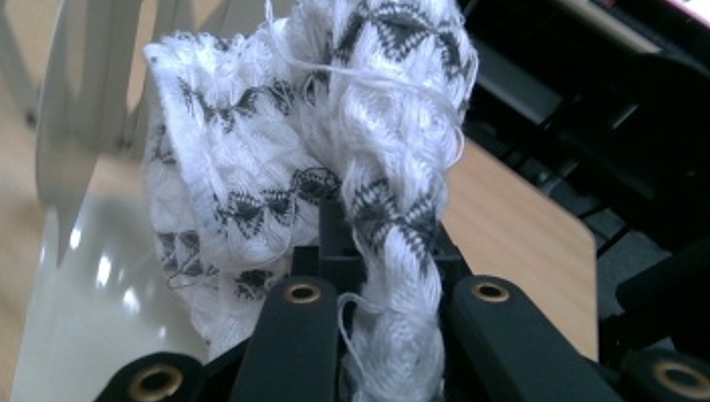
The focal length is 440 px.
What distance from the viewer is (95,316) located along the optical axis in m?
0.20

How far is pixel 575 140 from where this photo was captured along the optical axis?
151.5 centimetres

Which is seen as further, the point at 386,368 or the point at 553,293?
the point at 553,293

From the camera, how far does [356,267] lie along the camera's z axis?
0.08 meters

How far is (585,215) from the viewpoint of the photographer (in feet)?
6.26

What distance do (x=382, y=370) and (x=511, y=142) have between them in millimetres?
2312

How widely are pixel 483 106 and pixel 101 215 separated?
216.1 cm

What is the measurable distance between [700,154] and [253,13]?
1.74 meters

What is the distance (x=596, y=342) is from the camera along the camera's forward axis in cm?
37.3

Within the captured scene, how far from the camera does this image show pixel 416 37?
7.7 centimetres

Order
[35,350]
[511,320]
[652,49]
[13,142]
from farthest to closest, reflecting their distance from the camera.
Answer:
[652,49]
[13,142]
[35,350]
[511,320]

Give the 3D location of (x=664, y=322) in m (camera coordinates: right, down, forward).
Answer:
(0.813, 0.318, 1.195)

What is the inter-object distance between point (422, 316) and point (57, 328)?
192 mm

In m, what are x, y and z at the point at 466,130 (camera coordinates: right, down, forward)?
(0.539, -0.343, 2.142)

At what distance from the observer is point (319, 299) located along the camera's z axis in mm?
68

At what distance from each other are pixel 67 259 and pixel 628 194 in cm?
162.2

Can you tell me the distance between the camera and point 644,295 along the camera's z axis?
4.106 feet

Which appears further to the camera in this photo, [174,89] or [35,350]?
[35,350]

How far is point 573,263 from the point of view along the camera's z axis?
441mm

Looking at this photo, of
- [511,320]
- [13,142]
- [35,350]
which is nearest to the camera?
[511,320]

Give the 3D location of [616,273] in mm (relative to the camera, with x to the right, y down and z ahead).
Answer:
(1041, 289, 1802)

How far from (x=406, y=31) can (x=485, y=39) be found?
1.97 metres

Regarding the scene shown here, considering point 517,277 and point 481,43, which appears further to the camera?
point 481,43
